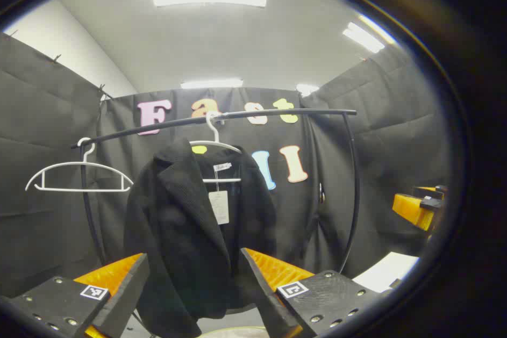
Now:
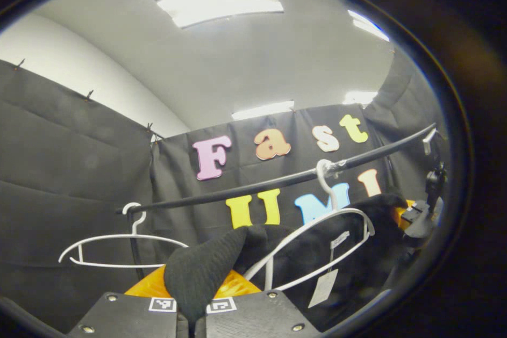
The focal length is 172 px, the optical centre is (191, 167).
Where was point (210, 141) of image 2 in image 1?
[153, 103]
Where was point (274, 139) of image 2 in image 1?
[209, 108]
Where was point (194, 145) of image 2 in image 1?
[139, 105]
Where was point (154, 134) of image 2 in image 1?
[104, 94]
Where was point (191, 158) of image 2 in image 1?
[134, 116]
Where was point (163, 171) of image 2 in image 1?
[108, 125]
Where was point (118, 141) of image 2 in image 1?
[73, 98]
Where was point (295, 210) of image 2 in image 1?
hidden
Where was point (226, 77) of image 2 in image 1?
[184, 50]
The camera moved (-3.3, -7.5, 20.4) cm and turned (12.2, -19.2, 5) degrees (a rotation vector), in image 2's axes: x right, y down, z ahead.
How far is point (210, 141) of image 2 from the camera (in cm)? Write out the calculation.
In image 1: (153, 103)
Lens distortion: too large to triangulate
Depth by eye ≈ 127.2 cm
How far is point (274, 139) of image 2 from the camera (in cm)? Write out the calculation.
In image 1: (209, 108)
Lens distortion: too large to triangulate
Depth by eye ≈ 109.7 cm
